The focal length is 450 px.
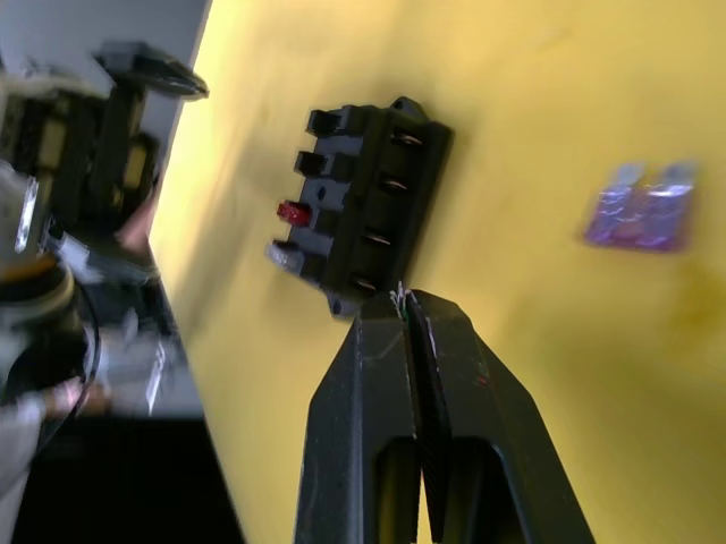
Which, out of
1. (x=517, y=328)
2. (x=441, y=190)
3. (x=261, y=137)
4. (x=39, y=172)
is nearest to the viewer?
(x=517, y=328)

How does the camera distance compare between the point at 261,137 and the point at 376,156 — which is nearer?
the point at 376,156

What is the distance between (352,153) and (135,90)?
5.16 inches

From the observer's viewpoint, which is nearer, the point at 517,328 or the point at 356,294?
the point at 517,328

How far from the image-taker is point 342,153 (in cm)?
14.9

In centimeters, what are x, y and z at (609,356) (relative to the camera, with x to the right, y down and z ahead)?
(5.0, 1.8, 8.7)

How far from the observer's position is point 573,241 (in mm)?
99

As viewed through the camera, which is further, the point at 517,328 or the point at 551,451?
the point at 517,328

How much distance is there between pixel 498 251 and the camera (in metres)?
0.116

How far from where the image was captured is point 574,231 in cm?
9.9

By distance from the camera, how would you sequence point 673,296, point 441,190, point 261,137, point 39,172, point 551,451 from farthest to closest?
1. point 261,137
2. point 39,172
3. point 441,190
4. point 673,296
5. point 551,451

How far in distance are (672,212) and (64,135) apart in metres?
0.230

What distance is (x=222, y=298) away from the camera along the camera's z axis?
0.282 metres

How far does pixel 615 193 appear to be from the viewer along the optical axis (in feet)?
0.308

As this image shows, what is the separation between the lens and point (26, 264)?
308 millimetres

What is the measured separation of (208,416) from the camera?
0.263 metres

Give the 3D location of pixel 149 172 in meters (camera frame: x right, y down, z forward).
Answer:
(-0.107, -0.049, 0.221)

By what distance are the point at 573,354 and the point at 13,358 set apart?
39.6 centimetres

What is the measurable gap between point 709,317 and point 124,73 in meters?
0.223

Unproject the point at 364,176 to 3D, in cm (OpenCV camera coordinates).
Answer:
(0.1, -3.0, 14.5)

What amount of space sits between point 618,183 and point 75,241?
0.203 m

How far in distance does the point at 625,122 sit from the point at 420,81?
0.088m

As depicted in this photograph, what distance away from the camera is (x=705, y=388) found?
0.247 feet
